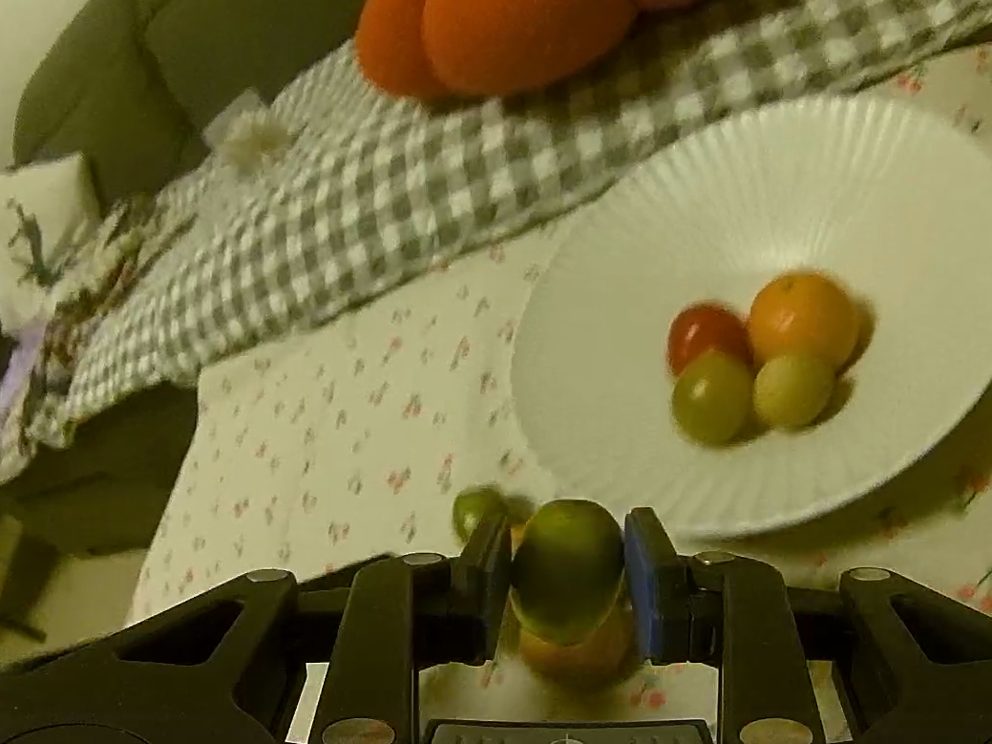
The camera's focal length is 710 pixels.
distance from the small yellow-green round fruit located at (793, 388) to the white ribbed plate located at (862, 189) = 10.6 cm.
required jaw opening for the small yellow-green round fruit located at (793, 388) = 2.6 cm.
camera-to-small yellow-green round fruit located at (793, 388) distance = 21.8 cm.
